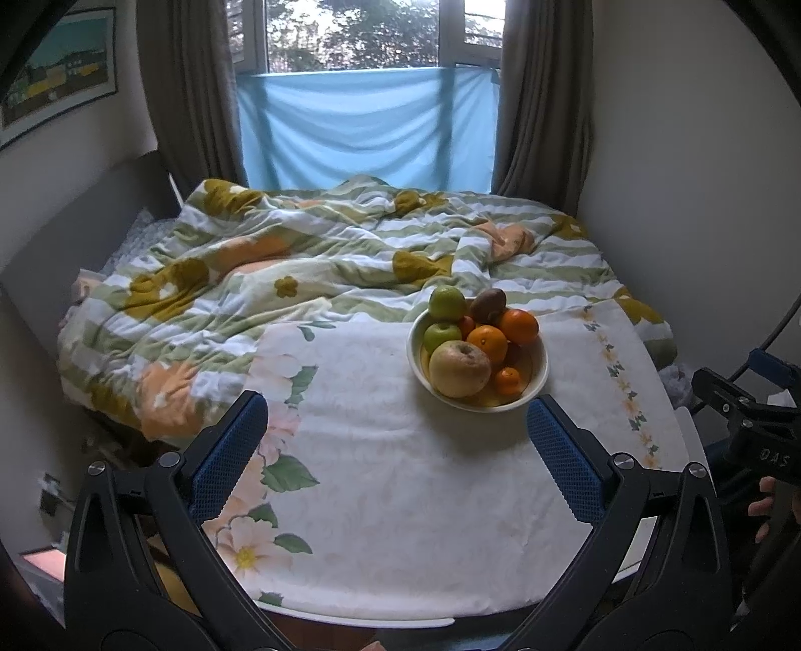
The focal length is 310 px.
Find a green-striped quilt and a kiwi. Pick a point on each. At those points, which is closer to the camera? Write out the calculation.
Green-striped quilt: at (156, 351), depth ≈ 64.1 cm
Kiwi: at (488, 306), depth ≈ 42.3 cm
Depths: 42.3 < 64.1
Closer: kiwi
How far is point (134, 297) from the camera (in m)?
0.680
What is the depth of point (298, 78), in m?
1.125
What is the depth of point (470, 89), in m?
1.199
